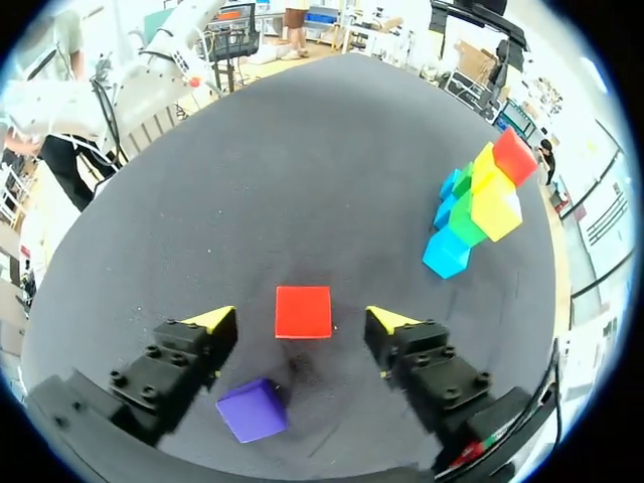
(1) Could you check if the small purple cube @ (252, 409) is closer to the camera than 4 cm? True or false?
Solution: false
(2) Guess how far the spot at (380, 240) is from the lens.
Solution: Close to 17.1 cm.
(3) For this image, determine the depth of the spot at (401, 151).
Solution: It's about 23.2 cm away.
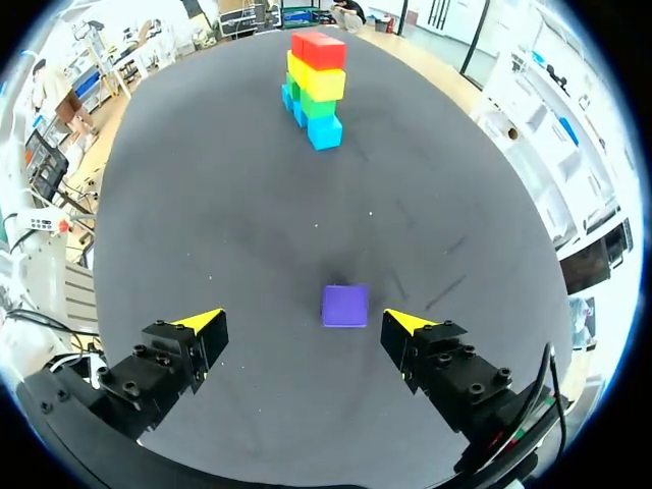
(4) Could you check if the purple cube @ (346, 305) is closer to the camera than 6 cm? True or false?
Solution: false
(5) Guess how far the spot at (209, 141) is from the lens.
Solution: Close to 24.3 cm.
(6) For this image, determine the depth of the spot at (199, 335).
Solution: It's about 7.0 cm away.
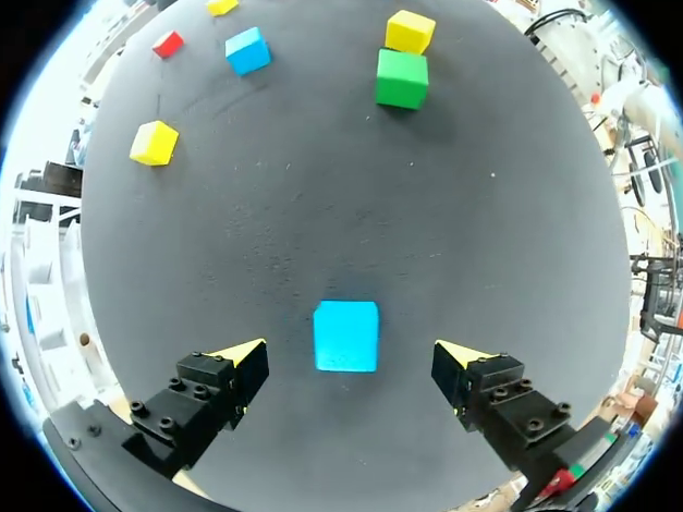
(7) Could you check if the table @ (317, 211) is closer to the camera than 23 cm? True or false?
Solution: true
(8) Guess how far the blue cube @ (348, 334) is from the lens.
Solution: Close to 10.2 cm.
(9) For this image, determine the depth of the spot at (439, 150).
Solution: It's about 12.6 cm away.
